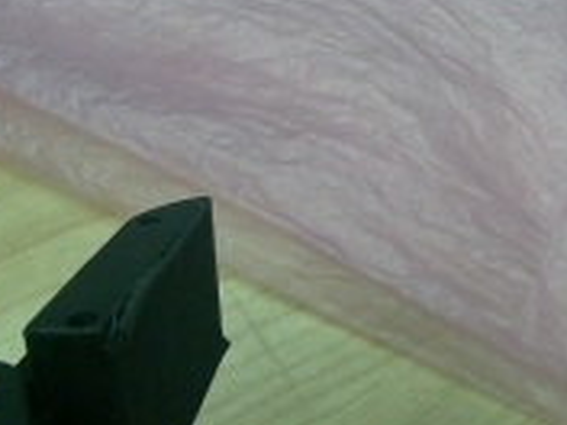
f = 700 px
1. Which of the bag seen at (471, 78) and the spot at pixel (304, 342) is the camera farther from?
bag seen at (471, 78)
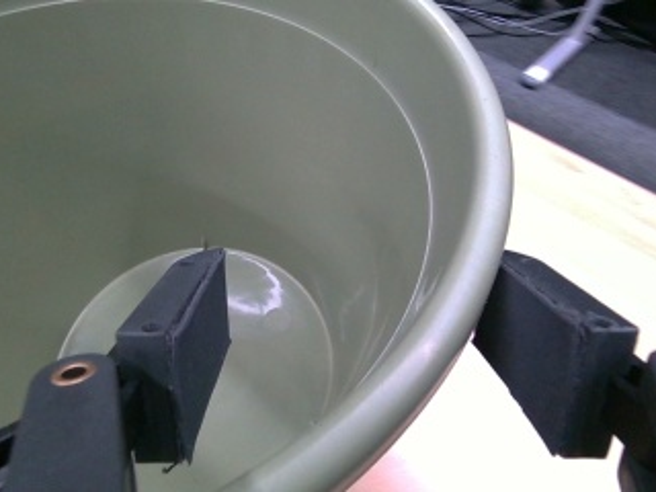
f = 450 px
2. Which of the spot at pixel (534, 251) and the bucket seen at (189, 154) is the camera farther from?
spot at pixel (534, 251)
